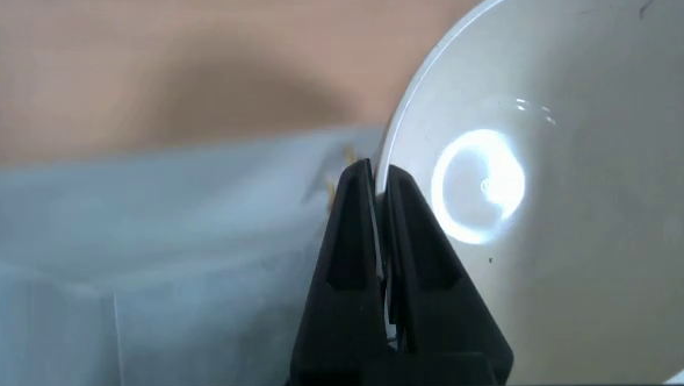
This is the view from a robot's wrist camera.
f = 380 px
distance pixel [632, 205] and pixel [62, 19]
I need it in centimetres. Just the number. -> 35.2
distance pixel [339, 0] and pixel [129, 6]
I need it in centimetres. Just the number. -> 16.1
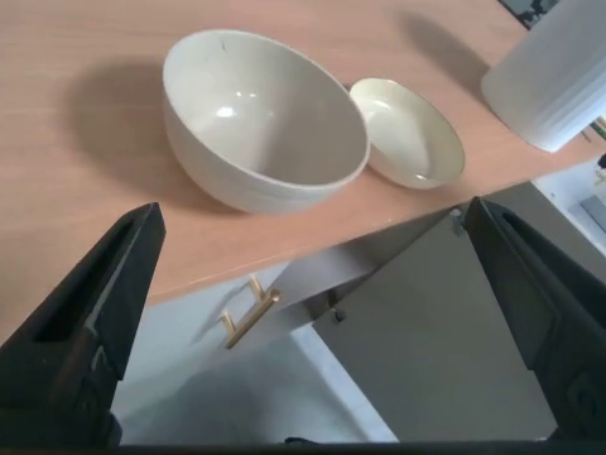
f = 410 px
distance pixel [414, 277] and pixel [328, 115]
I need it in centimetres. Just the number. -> 55.4
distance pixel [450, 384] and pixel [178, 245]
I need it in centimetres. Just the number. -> 76.0
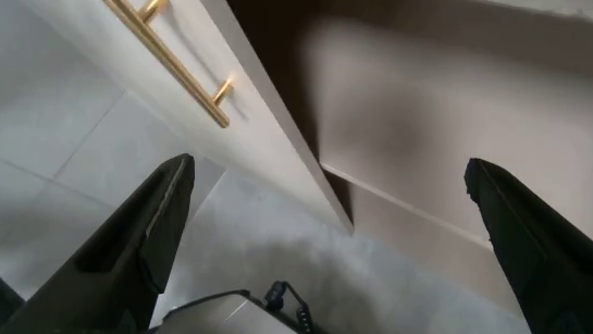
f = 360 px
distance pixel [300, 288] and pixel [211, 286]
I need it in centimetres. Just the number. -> 21.4
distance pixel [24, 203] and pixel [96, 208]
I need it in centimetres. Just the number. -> 13.1
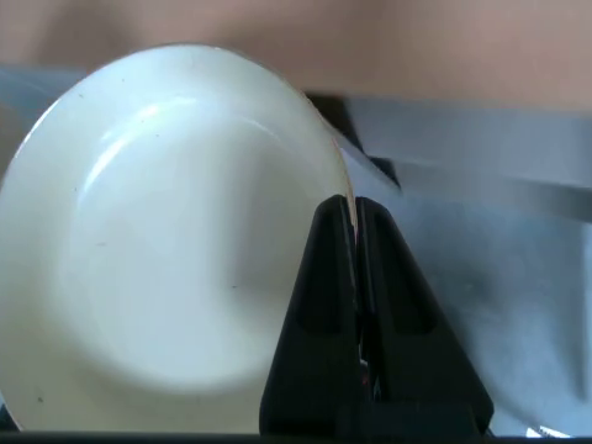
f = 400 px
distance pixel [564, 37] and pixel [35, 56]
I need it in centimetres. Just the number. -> 46.6
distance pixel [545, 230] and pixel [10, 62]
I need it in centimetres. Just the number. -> 91.9
